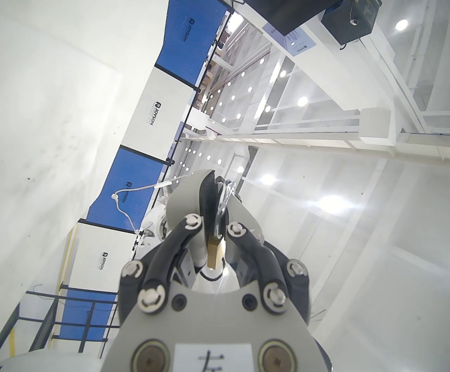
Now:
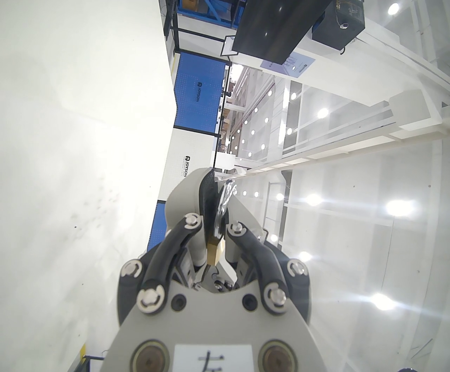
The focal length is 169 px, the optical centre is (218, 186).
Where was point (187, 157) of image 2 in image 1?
[158, 104]
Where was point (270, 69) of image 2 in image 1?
[271, 35]
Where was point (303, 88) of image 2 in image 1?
[294, 69]
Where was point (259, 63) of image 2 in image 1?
[263, 24]
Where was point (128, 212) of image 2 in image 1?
[86, 161]
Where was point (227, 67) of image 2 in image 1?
[227, 13]
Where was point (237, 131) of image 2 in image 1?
[218, 90]
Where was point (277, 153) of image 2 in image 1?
[250, 127]
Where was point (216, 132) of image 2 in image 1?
[196, 85]
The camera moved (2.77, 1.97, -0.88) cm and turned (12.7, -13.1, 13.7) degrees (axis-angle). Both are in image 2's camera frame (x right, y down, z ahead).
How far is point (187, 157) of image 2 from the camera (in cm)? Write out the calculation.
In image 1: (158, 104)
Lens distortion: small
Corrected for the turn = (158, 104) rotated by (-12.7, 13.1, -13.7) degrees = (190, 159)
Disparity in x = 190 − 187 = 3 px, too small to triangulate
Depth by eye ≈ 309.0 cm
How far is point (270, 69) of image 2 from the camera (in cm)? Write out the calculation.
In image 1: (271, 35)
Lens distortion: too large to triangulate
Depth by eye ≈ 305.8 cm
